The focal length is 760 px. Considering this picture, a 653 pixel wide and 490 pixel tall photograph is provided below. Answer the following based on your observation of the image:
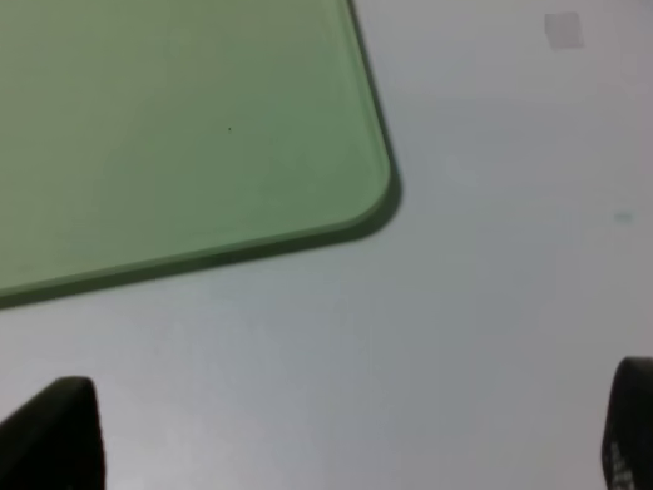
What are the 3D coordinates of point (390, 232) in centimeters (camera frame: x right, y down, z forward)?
(2.9, -0.6, 35.1)

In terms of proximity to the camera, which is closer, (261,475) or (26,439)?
(26,439)

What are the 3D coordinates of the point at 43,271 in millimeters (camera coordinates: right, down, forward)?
(-130, 12, 350)

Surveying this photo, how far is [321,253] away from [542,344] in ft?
0.337

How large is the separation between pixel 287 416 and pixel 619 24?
10.29 inches

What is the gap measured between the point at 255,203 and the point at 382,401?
4.34 inches

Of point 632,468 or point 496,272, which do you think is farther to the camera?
point 496,272

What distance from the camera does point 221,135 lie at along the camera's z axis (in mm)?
377

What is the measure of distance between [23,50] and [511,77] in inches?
10.23

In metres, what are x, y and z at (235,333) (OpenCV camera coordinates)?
(-0.040, 0.039, 0.333)

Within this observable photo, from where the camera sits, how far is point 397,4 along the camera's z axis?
41.4 cm

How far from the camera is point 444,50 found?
1.301ft

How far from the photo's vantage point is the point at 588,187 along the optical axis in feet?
1.163

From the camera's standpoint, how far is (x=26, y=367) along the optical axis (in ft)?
1.094

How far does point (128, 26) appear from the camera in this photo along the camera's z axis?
41.3 cm

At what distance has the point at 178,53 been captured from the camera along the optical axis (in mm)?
403

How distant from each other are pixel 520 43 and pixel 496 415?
0.639 ft

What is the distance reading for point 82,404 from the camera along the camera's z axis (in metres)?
0.101

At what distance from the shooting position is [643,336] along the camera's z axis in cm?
32.1

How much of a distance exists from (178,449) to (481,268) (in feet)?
0.493

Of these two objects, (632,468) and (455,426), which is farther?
(455,426)
